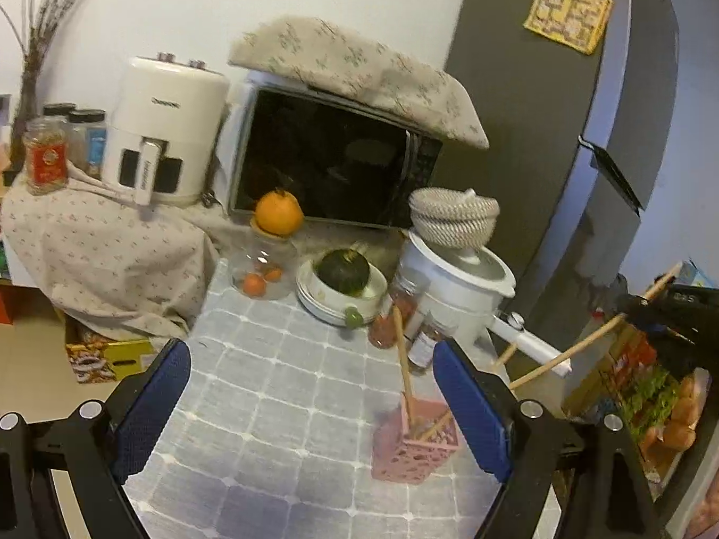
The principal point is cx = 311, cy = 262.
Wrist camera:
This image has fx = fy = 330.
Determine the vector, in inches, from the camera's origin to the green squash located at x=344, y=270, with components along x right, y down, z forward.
(2.2, 1.1, 23.3)
